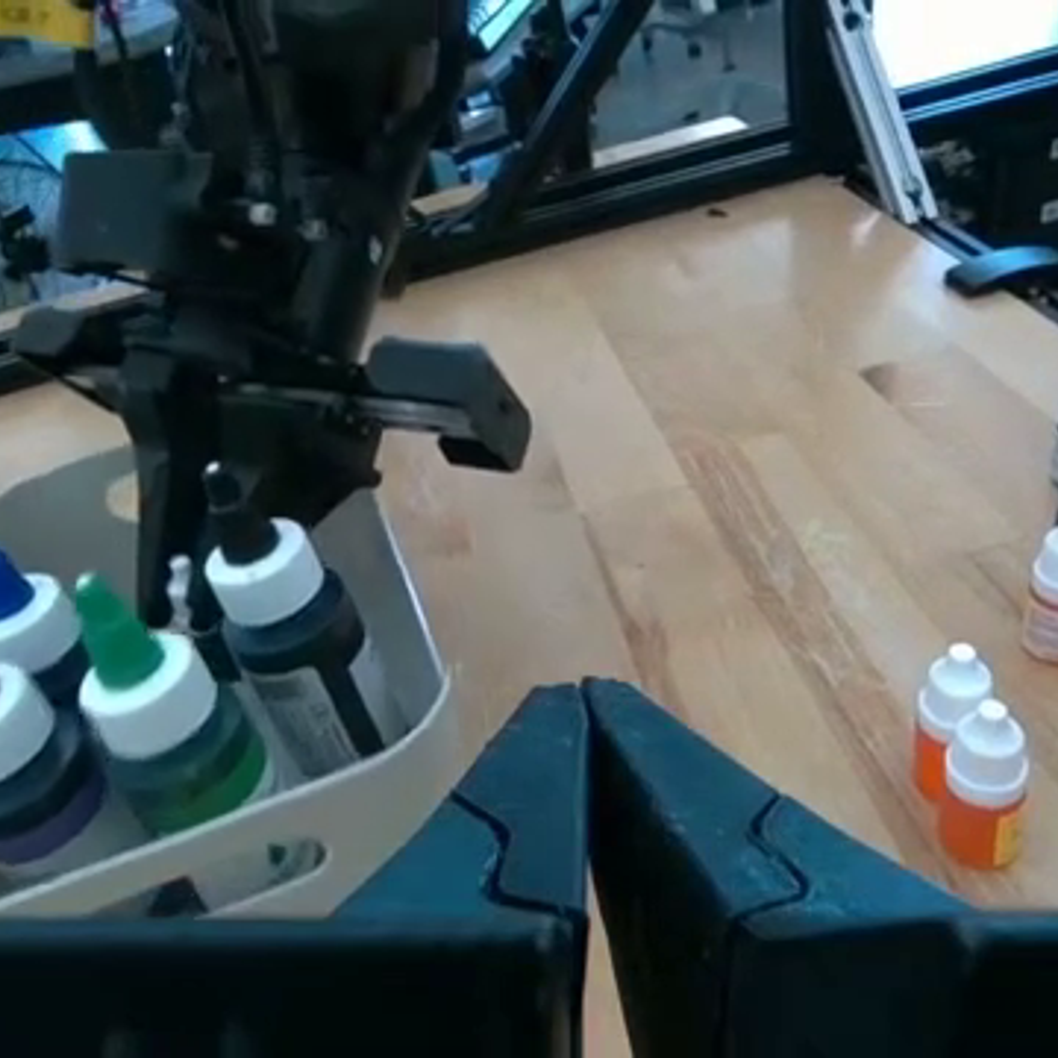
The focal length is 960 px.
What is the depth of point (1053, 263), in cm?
45.8
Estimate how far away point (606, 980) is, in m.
0.240
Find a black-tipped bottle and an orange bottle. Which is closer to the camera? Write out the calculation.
Black-tipped bottle: at (295, 636), depth: about 24.9 cm
Orange bottle: at (988, 765), depth: about 22.1 cm
Depths: 22.1 < 24.9
Closer: orange bottle
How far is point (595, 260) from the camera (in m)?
0.613
